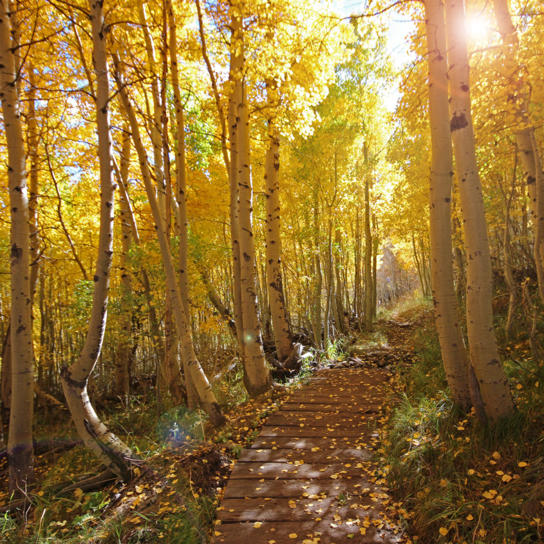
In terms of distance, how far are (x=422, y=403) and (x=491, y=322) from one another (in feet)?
4.84

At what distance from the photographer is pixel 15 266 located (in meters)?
3.94

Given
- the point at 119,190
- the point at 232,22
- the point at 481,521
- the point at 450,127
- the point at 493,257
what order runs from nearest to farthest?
the point at 481,521 → the point at 450,127 → the point at 232,22 → the point at 119,190 → the point at 493,257

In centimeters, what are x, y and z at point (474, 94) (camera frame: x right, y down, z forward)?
(295, -259, 457)

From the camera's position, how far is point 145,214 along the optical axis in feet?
28.2

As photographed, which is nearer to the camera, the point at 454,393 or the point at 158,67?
the point at 454,393

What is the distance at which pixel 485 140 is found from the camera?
4.78 metres

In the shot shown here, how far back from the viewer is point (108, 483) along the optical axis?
3.72 m

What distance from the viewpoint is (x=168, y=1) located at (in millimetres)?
4617

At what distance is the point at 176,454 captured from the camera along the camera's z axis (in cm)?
390

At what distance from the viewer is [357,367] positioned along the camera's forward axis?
22.7ft

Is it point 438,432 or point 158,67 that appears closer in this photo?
point 438,432

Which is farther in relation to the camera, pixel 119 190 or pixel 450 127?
pixel 119 190

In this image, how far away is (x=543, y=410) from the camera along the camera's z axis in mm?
2742

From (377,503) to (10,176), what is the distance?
5353 mm

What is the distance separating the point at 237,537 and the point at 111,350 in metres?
7.13

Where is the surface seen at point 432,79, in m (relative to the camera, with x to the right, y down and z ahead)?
(1.64, -1.96, 3.20)

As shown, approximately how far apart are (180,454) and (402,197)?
9.96m

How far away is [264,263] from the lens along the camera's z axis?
49.9ft

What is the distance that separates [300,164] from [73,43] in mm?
5612

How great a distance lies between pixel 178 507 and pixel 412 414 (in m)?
2.62

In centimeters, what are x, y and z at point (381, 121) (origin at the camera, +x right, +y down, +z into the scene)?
(365, -503, 1047)

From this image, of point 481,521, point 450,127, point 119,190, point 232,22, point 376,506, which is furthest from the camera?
point 119,190
